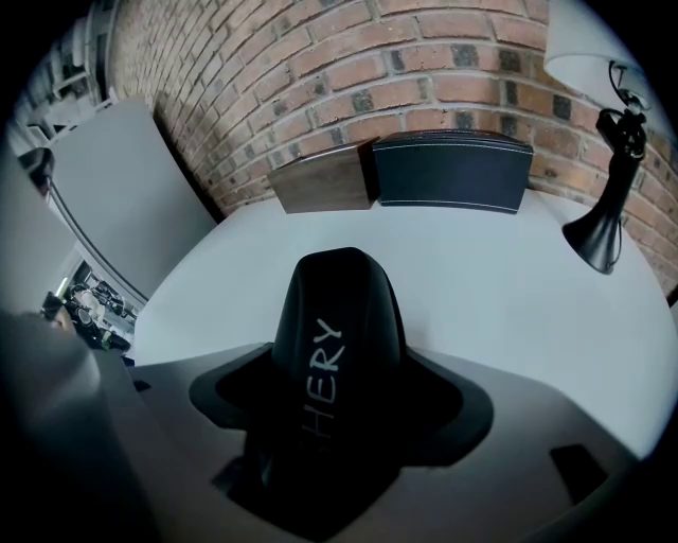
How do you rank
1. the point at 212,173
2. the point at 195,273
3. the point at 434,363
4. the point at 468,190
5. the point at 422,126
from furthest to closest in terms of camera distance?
the point at 212,173 > the point at 195,273 > the point at 422,126 > the point at 468,190 > the point at 434,363

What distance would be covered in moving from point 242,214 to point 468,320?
2.135 ft

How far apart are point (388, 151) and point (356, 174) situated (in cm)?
5.7

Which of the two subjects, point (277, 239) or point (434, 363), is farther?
point (277, 239)

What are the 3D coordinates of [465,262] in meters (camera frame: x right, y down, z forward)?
(0.127, -0.005, 0.138)

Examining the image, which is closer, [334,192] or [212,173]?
[334,192]

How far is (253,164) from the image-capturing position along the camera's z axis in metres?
0.428

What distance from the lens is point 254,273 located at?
0.234 metres

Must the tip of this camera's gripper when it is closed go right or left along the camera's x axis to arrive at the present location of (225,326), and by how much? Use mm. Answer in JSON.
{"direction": "left", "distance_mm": 145}

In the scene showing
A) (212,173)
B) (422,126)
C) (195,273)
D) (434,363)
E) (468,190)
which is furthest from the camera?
(212,173)

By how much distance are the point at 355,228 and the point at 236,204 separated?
0.673 meters

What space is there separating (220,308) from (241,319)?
61 millimetres

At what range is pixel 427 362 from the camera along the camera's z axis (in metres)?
0.083

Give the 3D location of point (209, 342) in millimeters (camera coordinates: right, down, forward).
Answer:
(-174, 100, 167)

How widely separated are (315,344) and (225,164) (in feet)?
2.338

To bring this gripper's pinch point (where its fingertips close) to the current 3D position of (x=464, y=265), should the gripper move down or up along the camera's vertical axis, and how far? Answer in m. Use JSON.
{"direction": "up", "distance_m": 0.055}

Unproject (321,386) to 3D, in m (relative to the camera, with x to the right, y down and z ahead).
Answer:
(-0.010, 0.063, 0.072)

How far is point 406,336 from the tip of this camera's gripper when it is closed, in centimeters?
6.0

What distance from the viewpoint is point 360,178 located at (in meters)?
0.218

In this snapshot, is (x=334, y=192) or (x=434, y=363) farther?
(x=334, y=192)

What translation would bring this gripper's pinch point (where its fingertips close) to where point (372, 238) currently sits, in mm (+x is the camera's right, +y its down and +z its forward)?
(49, -91, 98)

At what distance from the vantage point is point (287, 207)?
332 millimetres

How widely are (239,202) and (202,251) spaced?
31.4 centimetres

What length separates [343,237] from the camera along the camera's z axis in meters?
0.225

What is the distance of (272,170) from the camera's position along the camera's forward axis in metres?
0.423

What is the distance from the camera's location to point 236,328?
0.170 metres

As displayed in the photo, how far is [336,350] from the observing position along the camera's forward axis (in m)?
0.077
